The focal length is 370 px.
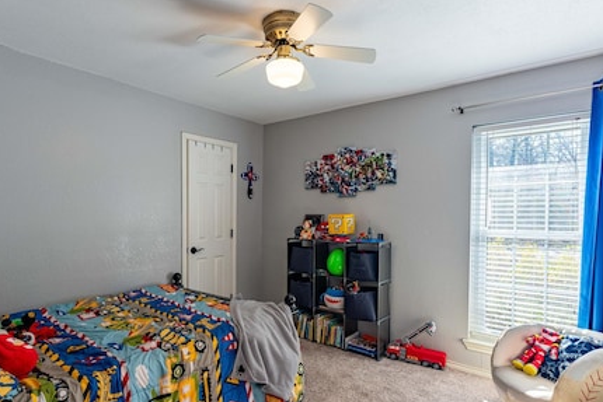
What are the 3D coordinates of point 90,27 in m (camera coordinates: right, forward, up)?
(-1.28, 2.18, 1.04)

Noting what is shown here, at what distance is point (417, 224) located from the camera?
11.6 feet

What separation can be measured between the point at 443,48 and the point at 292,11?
1159 millimetres

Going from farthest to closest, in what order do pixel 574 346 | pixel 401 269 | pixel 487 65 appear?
pixel 401 269, pixel 487 65, pixel 574 346

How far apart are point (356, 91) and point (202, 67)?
1423mm

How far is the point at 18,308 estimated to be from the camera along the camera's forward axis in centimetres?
241

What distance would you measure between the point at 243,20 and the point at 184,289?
221cm

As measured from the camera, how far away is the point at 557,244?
290 cm

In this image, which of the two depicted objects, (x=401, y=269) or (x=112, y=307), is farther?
(x=401, y=269)

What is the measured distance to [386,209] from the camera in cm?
371

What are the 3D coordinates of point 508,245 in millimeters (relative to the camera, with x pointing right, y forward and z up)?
(1665, 3105, -375)

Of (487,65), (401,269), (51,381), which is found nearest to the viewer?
(51,381)

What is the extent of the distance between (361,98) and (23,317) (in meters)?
3.30

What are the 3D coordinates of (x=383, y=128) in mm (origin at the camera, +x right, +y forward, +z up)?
(792, 3756, 711)

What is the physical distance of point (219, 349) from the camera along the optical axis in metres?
2.12

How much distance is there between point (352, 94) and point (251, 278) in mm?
2399

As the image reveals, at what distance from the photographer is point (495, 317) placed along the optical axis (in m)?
3.14

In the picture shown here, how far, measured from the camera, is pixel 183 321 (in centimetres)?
229

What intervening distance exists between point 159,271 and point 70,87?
5.64 feet

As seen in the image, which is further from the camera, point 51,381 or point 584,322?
point 584,322

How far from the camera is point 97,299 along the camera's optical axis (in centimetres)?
272

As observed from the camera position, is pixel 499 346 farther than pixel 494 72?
No

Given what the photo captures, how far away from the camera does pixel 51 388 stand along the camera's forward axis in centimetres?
140
